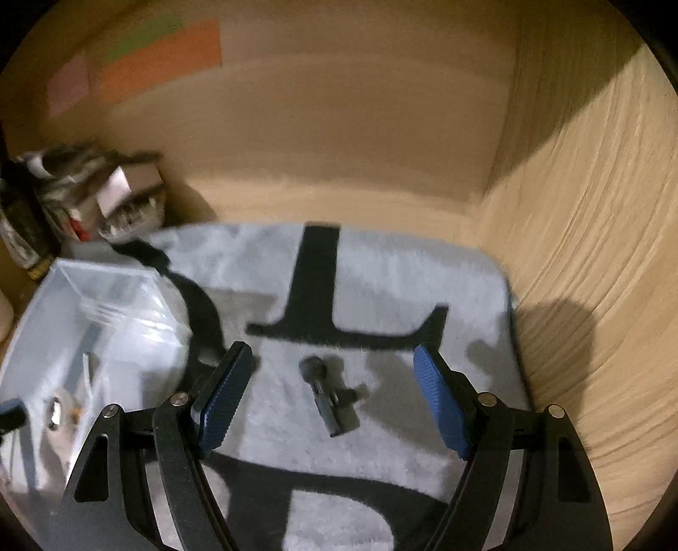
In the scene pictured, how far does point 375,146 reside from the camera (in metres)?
0.272

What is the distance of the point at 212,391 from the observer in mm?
73

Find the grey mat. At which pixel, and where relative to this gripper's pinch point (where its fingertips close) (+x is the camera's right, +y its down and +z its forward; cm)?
[403,276], offset (6.8, -4.2, 13.2)

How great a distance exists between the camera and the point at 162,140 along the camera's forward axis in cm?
25.3

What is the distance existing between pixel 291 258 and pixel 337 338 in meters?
0.102

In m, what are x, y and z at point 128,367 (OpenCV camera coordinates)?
(-0.185, 0.078, 0.173)

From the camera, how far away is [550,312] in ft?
0.533

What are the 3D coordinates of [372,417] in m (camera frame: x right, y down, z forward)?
(0.027, 0.099, 0.171)

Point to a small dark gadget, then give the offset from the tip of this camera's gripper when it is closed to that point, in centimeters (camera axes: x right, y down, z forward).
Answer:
(326, 394), offset (-0.7, 4.3, 4.5)

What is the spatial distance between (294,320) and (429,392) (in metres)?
0.152

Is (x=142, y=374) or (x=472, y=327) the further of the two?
(x=472, y=327)

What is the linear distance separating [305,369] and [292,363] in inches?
0.72

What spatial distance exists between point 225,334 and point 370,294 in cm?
13.8

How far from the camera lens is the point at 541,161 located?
16.3 cm

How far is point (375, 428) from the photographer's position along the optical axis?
0.166m

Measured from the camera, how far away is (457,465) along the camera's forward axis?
143 mm

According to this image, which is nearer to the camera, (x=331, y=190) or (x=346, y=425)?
(x=346, y=425)

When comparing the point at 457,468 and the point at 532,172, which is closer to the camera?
the point at 457,468

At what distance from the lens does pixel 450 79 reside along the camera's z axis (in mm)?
198
